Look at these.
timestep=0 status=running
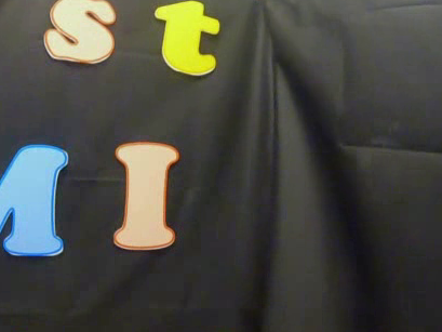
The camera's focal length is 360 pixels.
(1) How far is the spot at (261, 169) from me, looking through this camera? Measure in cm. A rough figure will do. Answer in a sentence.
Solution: Relative to the camera, the spot at (261, 169) sits at a depth of 95 cm.
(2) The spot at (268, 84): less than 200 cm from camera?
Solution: Yes
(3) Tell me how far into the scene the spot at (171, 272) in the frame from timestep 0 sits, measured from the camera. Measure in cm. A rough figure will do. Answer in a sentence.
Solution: The spot at (171, 272) in the frame from timestep 0 has a depth from the camera of 80 cm.
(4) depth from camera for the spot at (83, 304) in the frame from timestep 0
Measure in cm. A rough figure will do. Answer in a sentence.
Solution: From the lens, the spot at (83, 304) in the frame from timestep 0 is about 68 cm away.
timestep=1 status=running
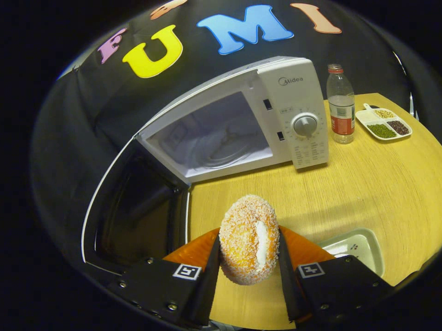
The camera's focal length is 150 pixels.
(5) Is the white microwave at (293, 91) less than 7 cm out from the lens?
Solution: No
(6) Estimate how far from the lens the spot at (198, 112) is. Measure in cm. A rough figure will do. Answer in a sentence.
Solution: From the lens, the spot at (198, 112) is about 50 cm away.
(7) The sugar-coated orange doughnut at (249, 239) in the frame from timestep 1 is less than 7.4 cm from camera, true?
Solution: No
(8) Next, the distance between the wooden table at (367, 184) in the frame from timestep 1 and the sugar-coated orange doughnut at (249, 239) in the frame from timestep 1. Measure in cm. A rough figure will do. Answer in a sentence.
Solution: Going straight from the wooden table at (367, 184) in the frame from timestep 1 to the sugar-coated orange doughnut at (249, 239) in the frame from timestep 1 covers 27 cm.
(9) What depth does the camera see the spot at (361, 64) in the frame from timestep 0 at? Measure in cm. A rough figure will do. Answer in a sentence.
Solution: The range from the camera to the spot at (361, 64) in the frame from timestep 0 is 78 cm.
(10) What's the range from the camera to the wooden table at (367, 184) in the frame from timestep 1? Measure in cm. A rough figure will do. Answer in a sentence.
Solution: Seen from the camera, the wooden table at (367, 184) in the frame from timestep 1 lies at a depth of 17 cm.
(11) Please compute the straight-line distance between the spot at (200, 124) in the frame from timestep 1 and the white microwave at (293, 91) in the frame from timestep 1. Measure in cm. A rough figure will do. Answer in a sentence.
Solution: The distance separating the spot at (200, 124) in the frame from timestep 1 and the white microwave at (293, 91) in the frame from timestep 1 is roughly 40 cm.
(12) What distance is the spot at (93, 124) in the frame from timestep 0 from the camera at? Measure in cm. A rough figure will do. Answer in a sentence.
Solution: The spot at (93, 124) in the frame from timestep 0 lies at roughly 75 cm from the camera.
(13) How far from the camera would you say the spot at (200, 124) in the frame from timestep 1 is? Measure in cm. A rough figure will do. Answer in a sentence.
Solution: The camera sees the spot at (200, 124) in the frame from timestep 1 at a depth of 52 cm.
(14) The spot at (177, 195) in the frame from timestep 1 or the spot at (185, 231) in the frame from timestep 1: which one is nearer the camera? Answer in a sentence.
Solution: Of the spot at (177, 195) in the frame from timestep 1 and the spot at (185, 231) in the frame from timestep 1, nearest the camera position is the spot at (185, 231) in the frame from timestep 1.
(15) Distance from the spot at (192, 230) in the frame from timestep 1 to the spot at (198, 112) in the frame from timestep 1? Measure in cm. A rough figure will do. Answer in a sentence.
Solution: The actual distance between the spot at (198, 112) in the frame from timestep 1 and the spot at (192, 230) in the frame from timestep 1 is close to 43 cm.
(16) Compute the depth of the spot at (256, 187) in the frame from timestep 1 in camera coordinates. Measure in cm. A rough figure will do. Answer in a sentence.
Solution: Looking through the camera, the spot at (256, 187) in the frame from timestep 1 is about 33 cm away.
